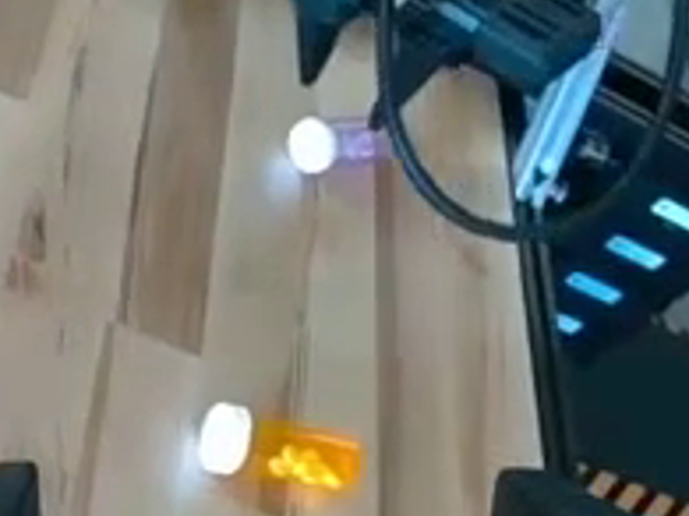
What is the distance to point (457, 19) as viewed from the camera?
529 mm

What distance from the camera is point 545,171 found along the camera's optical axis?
70.6 centimetres

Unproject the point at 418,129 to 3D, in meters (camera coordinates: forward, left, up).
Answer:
(0.684, -0.040, 0.074)

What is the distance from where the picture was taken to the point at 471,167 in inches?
27.27

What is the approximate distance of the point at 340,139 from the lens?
0.606 meters

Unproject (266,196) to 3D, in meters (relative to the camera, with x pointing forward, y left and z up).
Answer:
(0.572, 0.041, 0.030)

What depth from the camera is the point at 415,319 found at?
57.9 centimetres

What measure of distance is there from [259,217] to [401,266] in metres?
0.083

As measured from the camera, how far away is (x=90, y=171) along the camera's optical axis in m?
0.512

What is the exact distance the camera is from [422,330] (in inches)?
22.66

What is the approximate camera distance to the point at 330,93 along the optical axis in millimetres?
656

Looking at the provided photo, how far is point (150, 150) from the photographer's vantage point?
543mm

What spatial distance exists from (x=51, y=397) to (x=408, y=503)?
0.166m

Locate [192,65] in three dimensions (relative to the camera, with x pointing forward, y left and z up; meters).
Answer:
(0.600, 0.081, 0.100)

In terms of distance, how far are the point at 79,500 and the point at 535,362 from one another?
284 mm

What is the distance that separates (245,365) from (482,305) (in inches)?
6.62

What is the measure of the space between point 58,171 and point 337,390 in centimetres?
15.9
